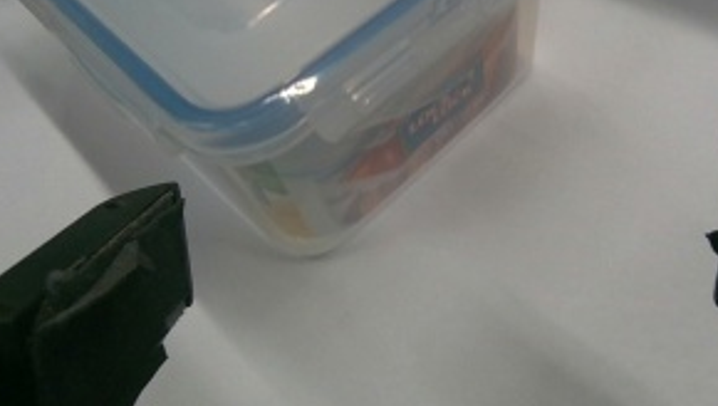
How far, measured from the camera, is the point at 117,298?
7.3cm

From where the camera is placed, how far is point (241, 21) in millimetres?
128

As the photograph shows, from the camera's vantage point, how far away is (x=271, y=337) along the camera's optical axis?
0.504ft

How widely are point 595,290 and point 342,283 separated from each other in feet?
0.229

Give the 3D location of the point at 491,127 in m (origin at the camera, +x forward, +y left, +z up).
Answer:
(0.178, -0.045, 0.026)

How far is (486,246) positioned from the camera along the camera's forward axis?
0.154 meters

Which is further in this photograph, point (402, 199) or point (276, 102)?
point (402, 199)

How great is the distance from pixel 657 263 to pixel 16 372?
0.141 m

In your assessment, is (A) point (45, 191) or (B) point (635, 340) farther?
(A) point (45, 191)

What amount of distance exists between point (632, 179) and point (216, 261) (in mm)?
130

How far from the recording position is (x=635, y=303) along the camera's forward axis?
0.447 ft

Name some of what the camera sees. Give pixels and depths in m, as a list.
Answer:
- box (290, 33): 0.124 m

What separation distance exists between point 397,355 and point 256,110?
74mm

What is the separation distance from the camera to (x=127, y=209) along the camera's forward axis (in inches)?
3.31

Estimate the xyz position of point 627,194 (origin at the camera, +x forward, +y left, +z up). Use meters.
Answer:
(0.153, -0.080, 0.002)

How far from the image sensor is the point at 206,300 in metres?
0.165

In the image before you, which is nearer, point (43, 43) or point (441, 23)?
point (441, 23)

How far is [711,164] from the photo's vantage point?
0.152m
